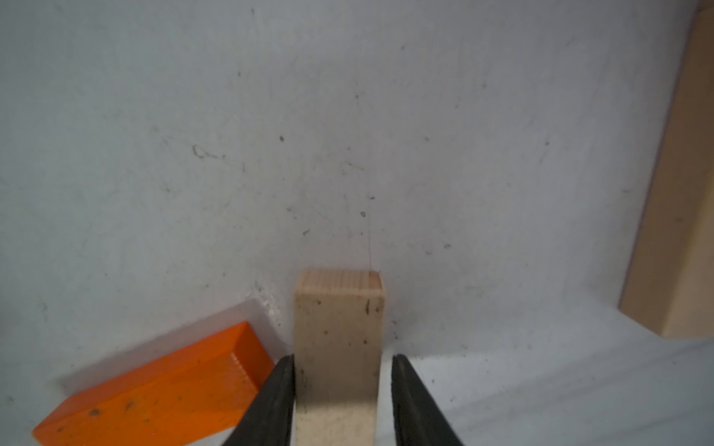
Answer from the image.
| pale wooden block pixel | (338, 319) |
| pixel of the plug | No plug visible |
| pixel of the white table | (344, 132) |
| measured depth of the spot at (490, 306) | 10 centimetres |
| the spot at (347, 326) → the spot at (371, 435) length | 4 centimetres |
| orange block position in the image | (164, 395) |
